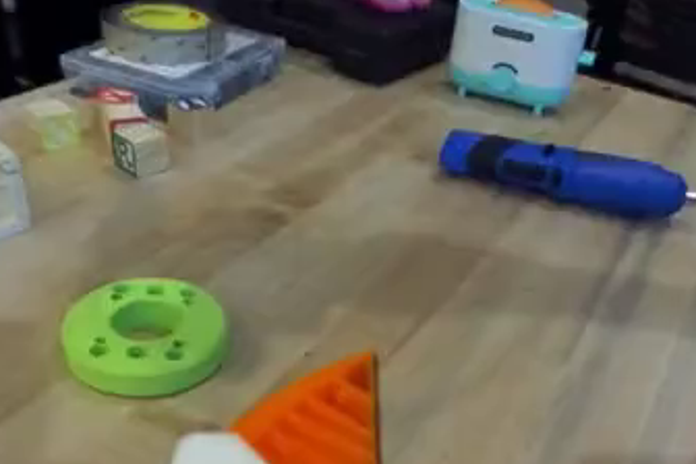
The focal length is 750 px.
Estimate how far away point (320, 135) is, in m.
0.69
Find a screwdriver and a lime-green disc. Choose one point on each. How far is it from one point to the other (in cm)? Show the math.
Screwdriver: at (566, 170), depth ≈ 61.3 cm
Lime-green disc: at (146, 336), depth ≈ 43.3 cm
Gap in the image plane ≈ 31.6 cm
Depth gap = 61.3 − 43.3 = 18.0 cm
Straight-line distance = √(gap in the image plane² + depth gap²) = √(31.6² + 18.0²) = 36.4 cm
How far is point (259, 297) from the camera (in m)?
0.48
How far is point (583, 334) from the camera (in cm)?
49.0
